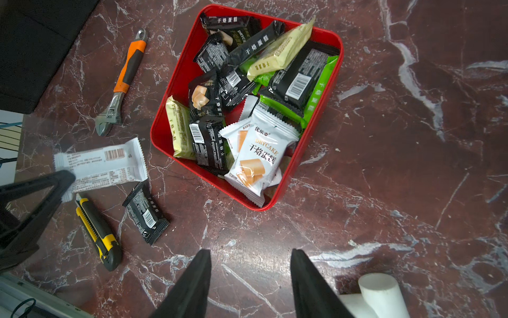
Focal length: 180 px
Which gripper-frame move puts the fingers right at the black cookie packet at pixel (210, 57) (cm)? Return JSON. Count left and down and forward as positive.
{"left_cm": 5.4, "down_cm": -9.1, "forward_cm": 20.7}
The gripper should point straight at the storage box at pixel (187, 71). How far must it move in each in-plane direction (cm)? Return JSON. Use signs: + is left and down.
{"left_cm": 8.8, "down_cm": -7.6}
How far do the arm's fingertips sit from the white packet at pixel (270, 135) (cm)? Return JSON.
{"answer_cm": 11.6}
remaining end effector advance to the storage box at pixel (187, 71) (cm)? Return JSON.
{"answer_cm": 21.0}
